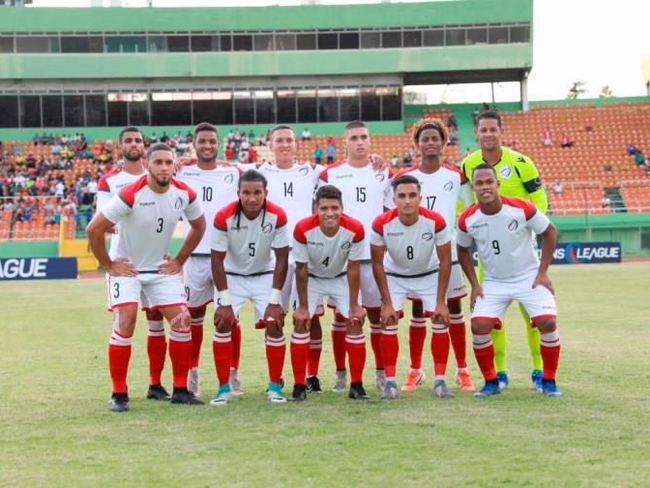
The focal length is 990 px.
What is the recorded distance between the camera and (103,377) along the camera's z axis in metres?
10.3

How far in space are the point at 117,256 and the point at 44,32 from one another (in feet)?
155

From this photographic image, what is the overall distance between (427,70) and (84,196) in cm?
1947

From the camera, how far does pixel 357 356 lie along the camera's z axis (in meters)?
8.59

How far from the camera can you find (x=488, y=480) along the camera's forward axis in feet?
17.9

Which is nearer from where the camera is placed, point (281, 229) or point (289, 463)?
point (289, 463)

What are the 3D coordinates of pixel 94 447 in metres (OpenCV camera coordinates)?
(-1.54, 1.36, 6.61)

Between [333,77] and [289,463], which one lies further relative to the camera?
[333,77]

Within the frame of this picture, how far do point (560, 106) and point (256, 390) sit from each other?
47692 mm

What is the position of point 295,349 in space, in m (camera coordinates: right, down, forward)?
(-0.26, 0.91, 8.59)

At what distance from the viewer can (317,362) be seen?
9.38 metres

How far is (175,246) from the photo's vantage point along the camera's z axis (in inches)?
1562

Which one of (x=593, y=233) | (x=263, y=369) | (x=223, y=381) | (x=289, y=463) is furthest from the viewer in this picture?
(x=593, y=233)

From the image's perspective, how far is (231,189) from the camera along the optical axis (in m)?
9.60

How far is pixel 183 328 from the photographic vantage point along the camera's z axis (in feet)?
27.8

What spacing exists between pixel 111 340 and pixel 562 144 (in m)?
44.8

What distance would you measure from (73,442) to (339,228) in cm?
293

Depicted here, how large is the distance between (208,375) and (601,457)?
5459 mm

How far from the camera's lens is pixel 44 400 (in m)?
8.75

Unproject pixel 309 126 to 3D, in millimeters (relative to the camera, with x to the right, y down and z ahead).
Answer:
(-852, -6277, 53002)

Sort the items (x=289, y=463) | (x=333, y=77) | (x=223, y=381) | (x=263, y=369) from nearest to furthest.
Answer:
(x=289, y=463) < (x=223, y=381) < (x=263, y=369) < (x=333, y=77)

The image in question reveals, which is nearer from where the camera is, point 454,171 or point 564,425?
point 564,425

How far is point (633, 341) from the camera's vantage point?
12602 mm
